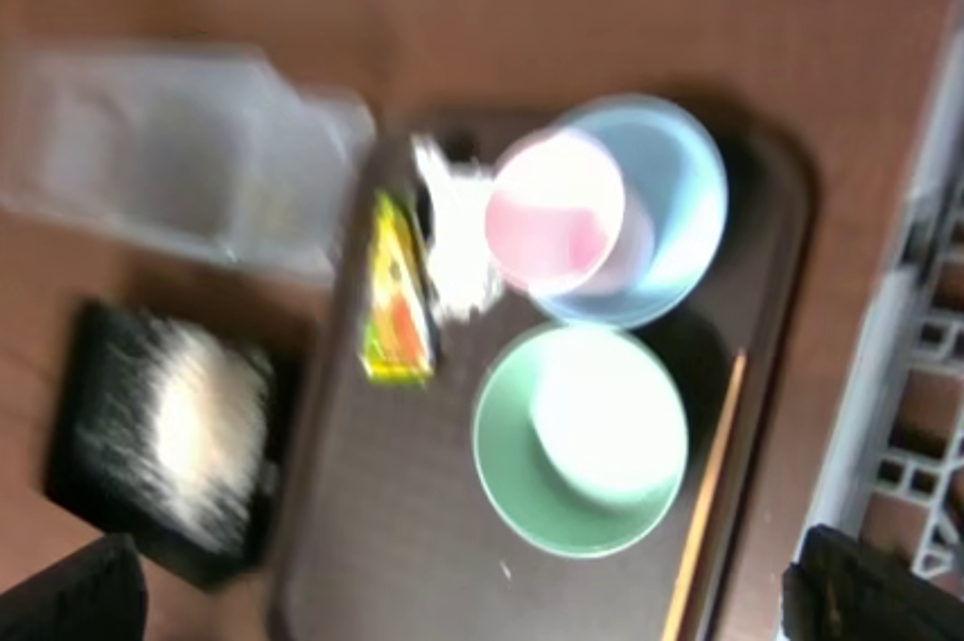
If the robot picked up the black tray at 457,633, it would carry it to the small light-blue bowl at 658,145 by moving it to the right in the frame.
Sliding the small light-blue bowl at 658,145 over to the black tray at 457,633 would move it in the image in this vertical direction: down.
